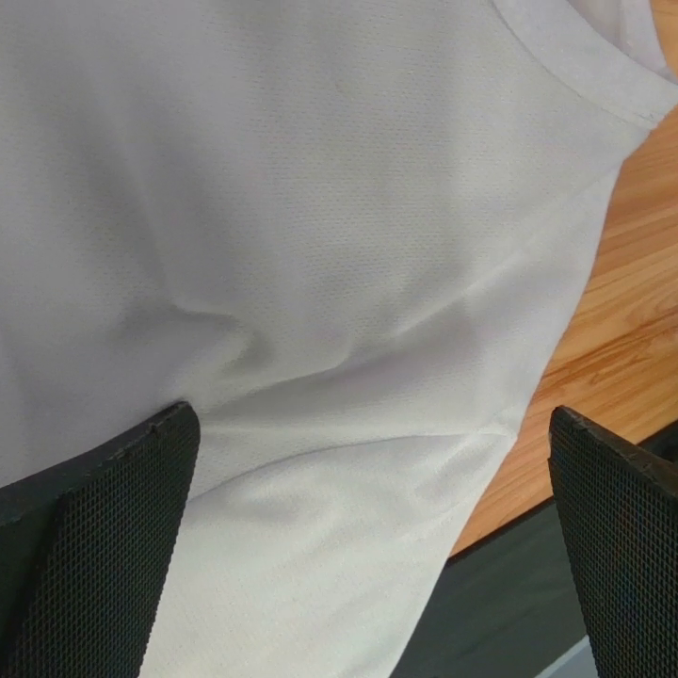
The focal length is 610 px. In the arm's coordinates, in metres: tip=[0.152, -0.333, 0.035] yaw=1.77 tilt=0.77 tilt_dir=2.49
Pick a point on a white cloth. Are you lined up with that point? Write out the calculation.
White cloth: pixel (241, 205)
Spot straight below the gripper: (312, 380)
Offset right in the image ~ -0.018 m
Offset up in the image ~ 0.051 m
Image right, in the arm's axes = (cos(yaw), sin(yaw)) = (cos(1.77), sin(1.77)) = (-0.198, 0.980)
Image up, in the arm's axes = (-sin(yaw), cos(yaw)) = (-0.980, -0.198)
Move = offset right * image right + offset up * image up = -0.018 * (-0.198, 0.980) + 0.051 * (-0.980, -0.198) = (-0.046, -0.028) m
Goal = tip + move = (0.152, -0.333) + (-0.046, -0.028) = (0.106, -0.361) m
Distance to move = sqrt((-0.046)**2 + (-0.028)**2) = 0.054 m
Lined up (within 0.02 m)? 0.054 >= 0.02, so no
